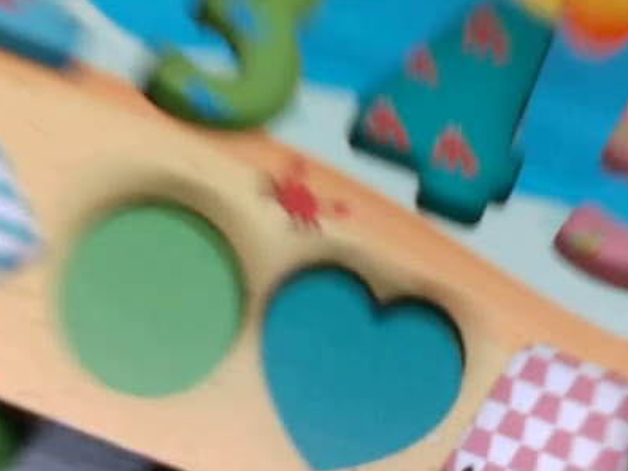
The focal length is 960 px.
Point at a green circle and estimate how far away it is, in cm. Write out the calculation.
Location: (154, 291)
Endpoints: (153, 203), (153, 395)
Size in the image = 395 - 203 = 192 px
Actual size ~ 3.5 cm
Distance from the camera = focal length * actual size / size in the image = 960 * 3.5 / 192 = 17.5 cm
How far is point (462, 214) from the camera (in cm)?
16.7
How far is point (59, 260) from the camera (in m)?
0.17
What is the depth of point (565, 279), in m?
0.17
